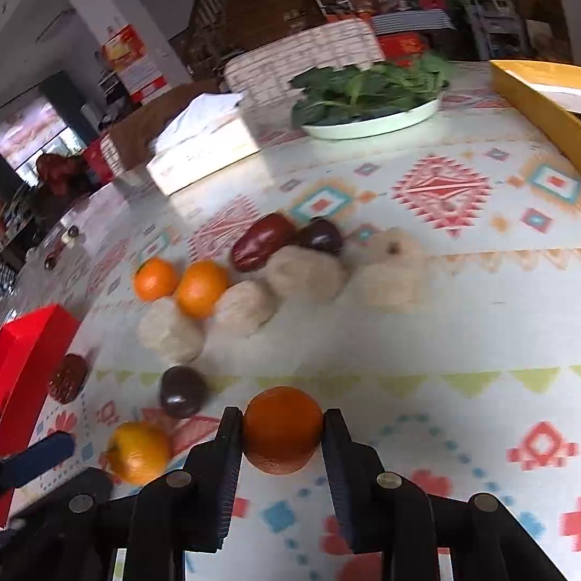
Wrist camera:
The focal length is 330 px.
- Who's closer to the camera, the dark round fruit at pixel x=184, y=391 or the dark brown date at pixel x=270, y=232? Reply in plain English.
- Between the dark round fruit at pixel x=184, y=391 and the dark brown date at pixel x=270, y=232, the one that comes first in depth is the dark round fruit.
